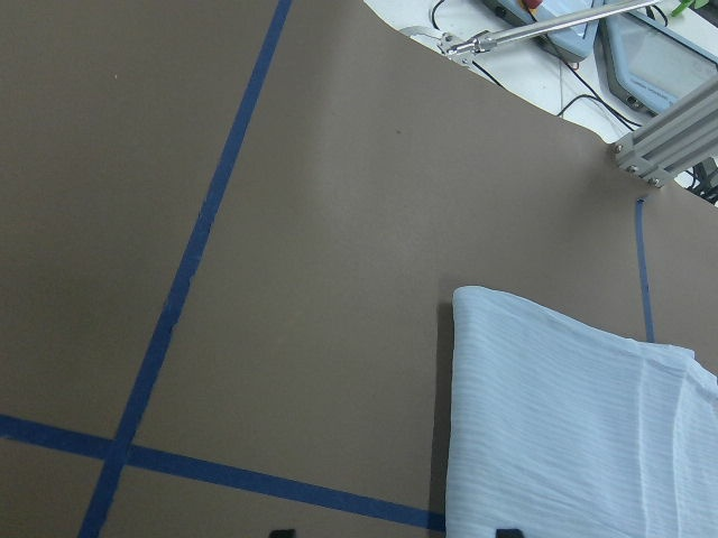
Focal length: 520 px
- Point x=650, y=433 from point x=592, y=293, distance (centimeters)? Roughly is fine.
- 12 centimeters
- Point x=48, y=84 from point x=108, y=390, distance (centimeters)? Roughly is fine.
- 19 centimeters
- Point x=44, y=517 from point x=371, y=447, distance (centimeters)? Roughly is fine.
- 17 centimeters
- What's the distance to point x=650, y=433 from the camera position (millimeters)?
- 423 millimeters
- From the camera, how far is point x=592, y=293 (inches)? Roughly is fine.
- 18 inches
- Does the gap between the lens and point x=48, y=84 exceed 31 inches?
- no
